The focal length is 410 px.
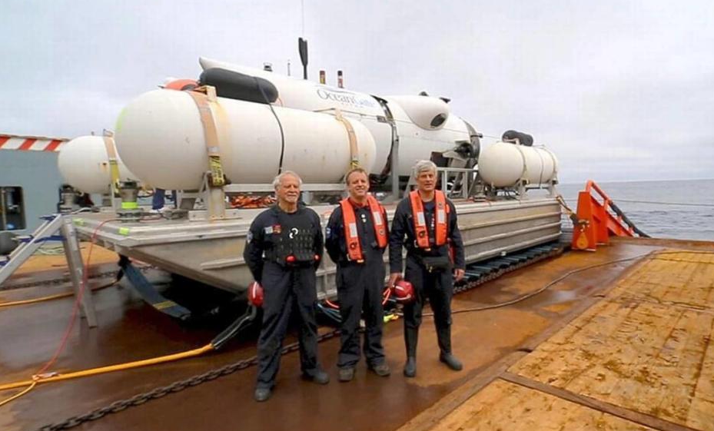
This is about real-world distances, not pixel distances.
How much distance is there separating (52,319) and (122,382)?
2.23 m

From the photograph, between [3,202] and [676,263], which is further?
[3,202]

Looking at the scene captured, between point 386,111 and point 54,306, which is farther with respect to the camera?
point 386,111

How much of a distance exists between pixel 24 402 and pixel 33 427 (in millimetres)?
427

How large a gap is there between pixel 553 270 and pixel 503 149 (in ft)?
7.69

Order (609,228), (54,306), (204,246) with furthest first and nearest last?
(609,228) → (54,306) → (204,246)

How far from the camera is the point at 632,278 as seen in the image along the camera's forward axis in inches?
221

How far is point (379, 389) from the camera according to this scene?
9.05 feet

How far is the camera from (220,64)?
190 inches

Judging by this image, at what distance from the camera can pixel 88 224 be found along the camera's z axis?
13.4ft

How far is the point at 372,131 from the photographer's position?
19.3ft

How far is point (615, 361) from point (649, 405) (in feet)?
2.04

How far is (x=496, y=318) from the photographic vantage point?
4247 millimetres

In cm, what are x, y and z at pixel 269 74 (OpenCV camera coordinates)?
(-115, -184, 532)

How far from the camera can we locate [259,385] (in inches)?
106

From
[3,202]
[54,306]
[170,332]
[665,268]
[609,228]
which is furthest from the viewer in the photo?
[609,228]

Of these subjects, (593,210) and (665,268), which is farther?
(593,210)

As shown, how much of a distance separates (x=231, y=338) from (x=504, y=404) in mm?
2287

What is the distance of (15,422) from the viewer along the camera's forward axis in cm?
244

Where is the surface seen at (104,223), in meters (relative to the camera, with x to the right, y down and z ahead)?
(-2.30, 0.08, 3.70)

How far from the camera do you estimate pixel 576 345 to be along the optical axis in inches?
129

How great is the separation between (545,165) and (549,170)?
0.38 meters

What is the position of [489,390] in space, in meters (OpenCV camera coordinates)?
(0.83, 1.11, 2.58)
